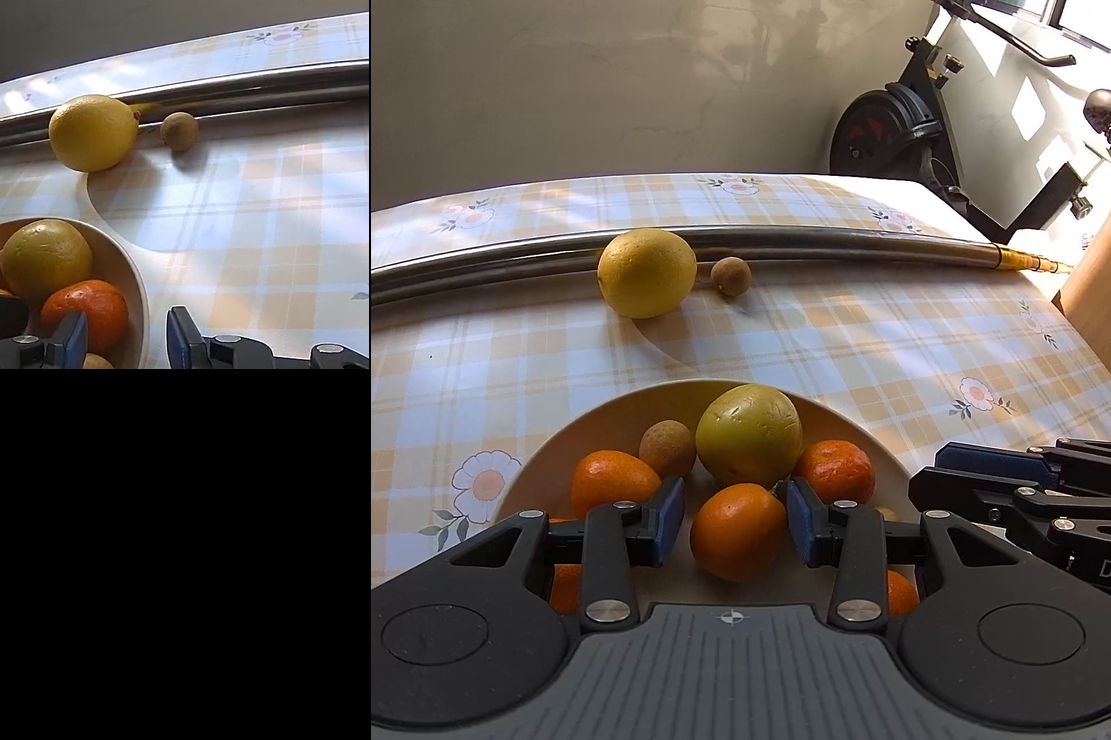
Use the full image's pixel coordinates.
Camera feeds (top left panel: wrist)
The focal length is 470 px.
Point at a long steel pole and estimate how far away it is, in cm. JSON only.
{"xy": [366, 78], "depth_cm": 27.4}
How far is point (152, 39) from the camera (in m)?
1.525
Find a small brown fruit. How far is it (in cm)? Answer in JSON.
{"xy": [179, 130], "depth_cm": 31.3}
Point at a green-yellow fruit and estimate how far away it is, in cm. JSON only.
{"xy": [47, 263], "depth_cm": 22.2}
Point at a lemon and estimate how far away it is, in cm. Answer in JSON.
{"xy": [93, 132], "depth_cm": 31.2}
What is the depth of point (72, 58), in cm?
168.2
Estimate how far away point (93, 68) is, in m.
0.527
